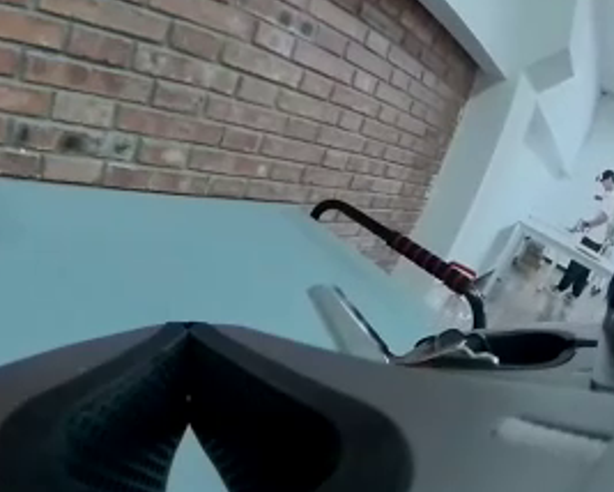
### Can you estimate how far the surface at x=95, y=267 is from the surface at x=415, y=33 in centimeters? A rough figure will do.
110 cm

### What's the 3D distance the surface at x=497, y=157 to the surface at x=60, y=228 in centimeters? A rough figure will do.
162 cm

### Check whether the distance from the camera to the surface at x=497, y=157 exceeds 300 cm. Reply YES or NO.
NO

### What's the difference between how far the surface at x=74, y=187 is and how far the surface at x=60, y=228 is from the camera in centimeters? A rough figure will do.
10 cm

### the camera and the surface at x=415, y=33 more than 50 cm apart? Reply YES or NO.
YES

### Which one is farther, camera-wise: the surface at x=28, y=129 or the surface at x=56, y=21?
the surface at x=28, y=129

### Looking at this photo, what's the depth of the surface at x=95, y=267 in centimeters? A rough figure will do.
40 cm

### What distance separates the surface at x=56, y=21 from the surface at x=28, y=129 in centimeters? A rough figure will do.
19 cm

